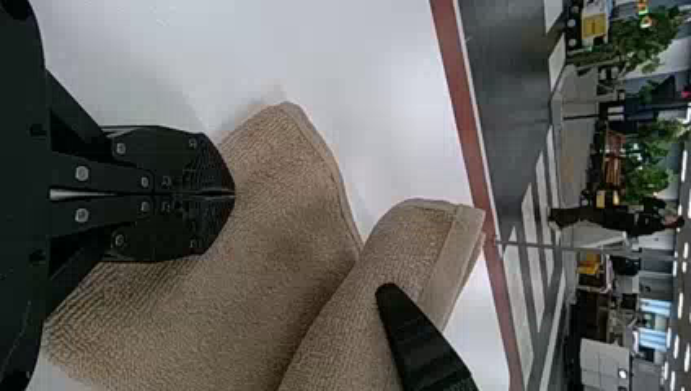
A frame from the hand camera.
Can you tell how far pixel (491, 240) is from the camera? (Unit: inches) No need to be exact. Approx. 119 inches
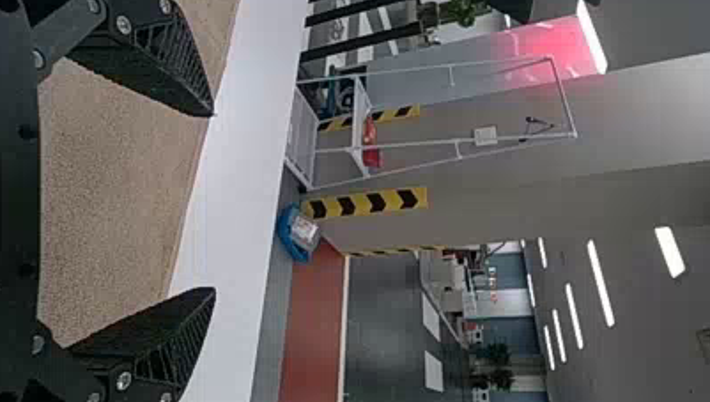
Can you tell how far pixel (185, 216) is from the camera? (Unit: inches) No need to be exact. Approx. 14 inches
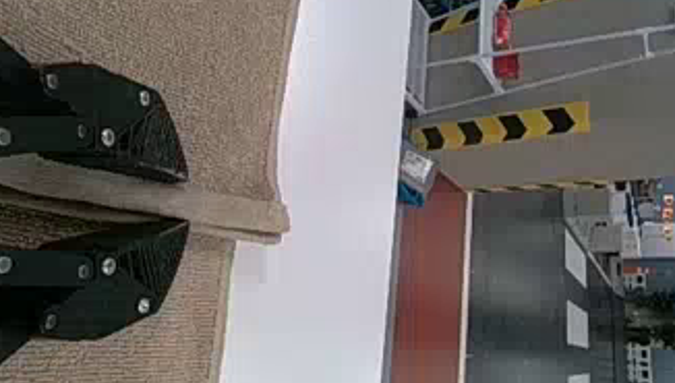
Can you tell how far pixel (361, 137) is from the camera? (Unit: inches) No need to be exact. Approx. 14 inches
